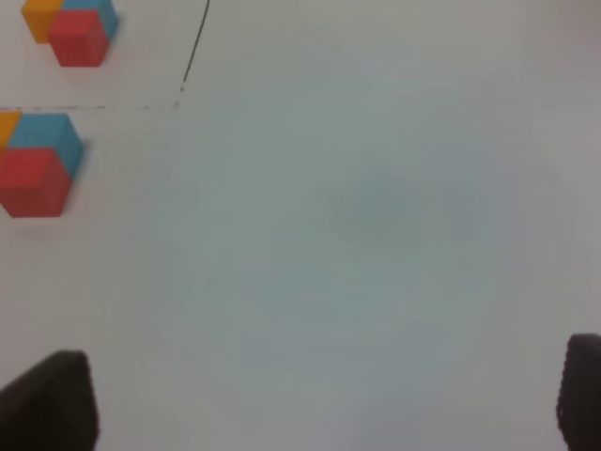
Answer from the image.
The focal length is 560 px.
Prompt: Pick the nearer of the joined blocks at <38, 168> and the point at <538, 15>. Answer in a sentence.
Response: It's the joined blocks at <38, 168>.

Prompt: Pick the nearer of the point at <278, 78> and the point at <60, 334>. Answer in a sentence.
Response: It's the point at <60, 334>.

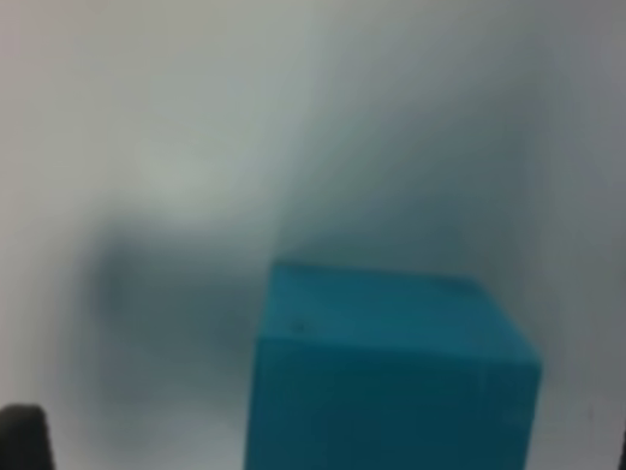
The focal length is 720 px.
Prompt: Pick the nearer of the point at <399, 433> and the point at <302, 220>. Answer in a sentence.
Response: It's the point at <399, 433>.

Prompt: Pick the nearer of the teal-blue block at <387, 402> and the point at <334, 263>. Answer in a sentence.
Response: It's the teal-blue block at <387, 402>.

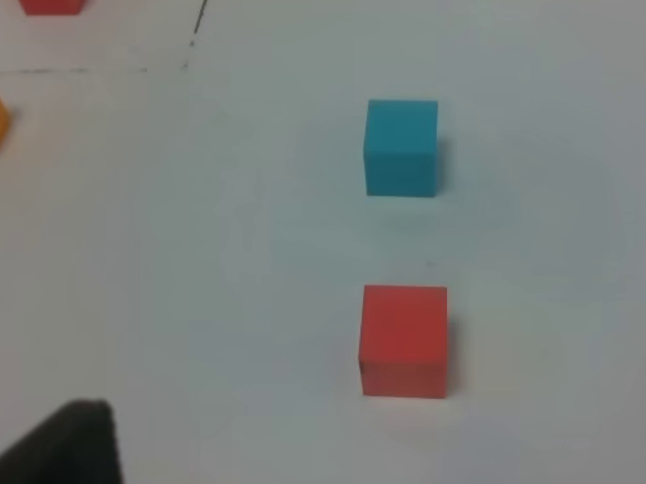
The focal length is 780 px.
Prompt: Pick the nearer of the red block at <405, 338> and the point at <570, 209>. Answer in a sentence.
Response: It's the red block at <405, 338>.

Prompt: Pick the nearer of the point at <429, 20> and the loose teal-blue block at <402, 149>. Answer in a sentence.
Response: It's the loose teal-blue block at <402, 149>.

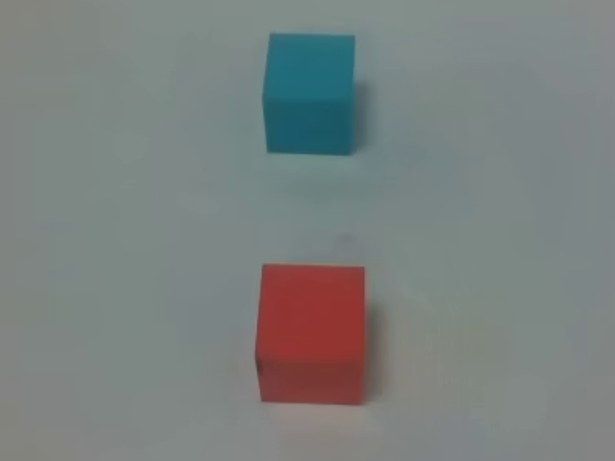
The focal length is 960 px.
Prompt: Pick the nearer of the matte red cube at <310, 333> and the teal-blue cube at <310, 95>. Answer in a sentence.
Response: It's the matte red cube.

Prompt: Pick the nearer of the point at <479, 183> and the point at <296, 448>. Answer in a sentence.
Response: It's the point at <296, 448>.

